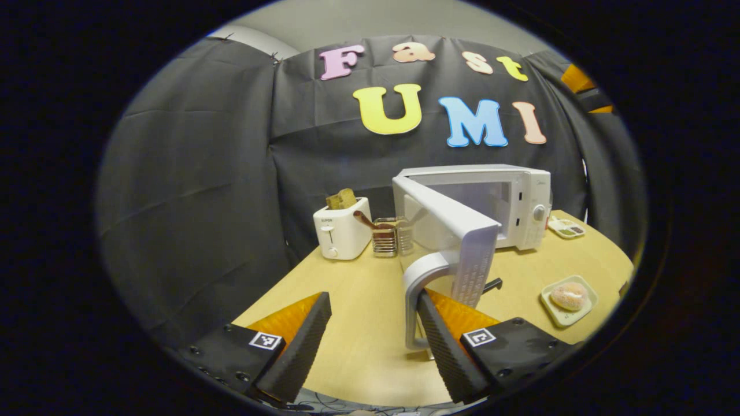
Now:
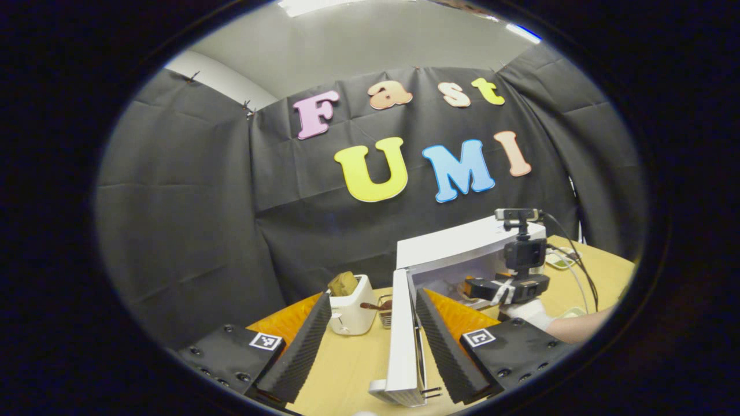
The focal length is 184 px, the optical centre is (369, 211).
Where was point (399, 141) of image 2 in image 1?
[417, 87]
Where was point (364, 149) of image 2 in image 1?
[382, 90]
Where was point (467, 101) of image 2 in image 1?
[489, 70]
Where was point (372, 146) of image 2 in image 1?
[390, 88]
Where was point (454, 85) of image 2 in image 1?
[478, 56]
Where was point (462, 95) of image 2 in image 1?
[485, 64]
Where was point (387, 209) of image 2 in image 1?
[397, 145]
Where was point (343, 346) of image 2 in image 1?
[327, 267]
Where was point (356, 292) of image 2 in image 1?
[353, 207]
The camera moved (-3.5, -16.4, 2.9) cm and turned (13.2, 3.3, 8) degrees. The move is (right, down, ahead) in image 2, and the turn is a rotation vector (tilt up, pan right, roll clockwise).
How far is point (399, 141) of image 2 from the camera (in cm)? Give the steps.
Same point in image 1: (417, 87)
Lens distortion: too large to triangulate
Depth by eye ≈ 87.1 cm
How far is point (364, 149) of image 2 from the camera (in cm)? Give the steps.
Same point in image 1: (382, 90)
Lens distortion: too large to triangulate
Depth by eye ≈ 87.8 cm
